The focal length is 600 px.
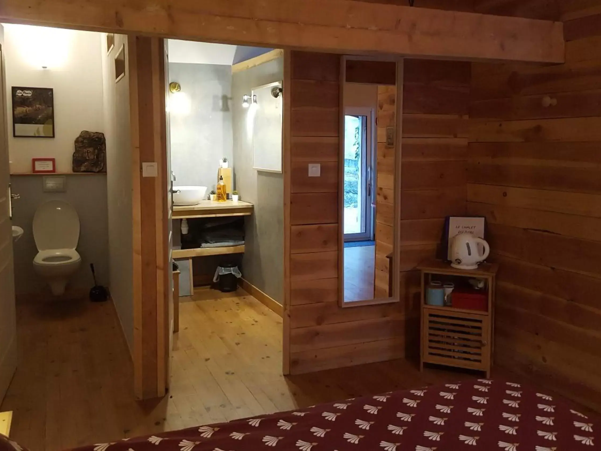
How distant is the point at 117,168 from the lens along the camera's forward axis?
4218 millimetres

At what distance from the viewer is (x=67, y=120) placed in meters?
5.29

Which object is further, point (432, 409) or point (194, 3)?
point (194, 3)

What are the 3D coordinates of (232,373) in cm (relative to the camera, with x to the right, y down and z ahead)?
(-42, 91, 367)

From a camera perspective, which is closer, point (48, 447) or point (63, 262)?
point (48, 447)

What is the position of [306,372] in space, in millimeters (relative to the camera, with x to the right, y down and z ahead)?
(38, 901, 3676)

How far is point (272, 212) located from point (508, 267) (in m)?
2.03

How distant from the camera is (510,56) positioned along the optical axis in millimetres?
3106

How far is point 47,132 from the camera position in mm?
5230

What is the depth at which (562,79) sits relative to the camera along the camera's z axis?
3.26 meters

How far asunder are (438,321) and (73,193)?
3.42m

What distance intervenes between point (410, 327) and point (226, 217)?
7.83ft

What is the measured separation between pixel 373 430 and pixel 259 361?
218cm

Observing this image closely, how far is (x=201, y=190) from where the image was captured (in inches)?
213

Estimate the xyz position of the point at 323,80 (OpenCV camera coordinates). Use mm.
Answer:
(137, -855, 3533)

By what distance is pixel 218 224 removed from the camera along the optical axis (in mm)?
5617

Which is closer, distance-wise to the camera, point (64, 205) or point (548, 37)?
point (548, 37)

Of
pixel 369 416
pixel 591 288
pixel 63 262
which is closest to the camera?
pixel 369 416

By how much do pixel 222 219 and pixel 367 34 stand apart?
3.19m

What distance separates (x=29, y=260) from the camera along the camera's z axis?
528cm

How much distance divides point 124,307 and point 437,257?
2200 millimetres

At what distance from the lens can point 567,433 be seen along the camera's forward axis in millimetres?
1758

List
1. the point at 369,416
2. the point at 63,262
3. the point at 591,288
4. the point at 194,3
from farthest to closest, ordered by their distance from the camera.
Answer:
the point at 63,262 → the point at 591,288 → the point at 194,3 → the point at 369,416
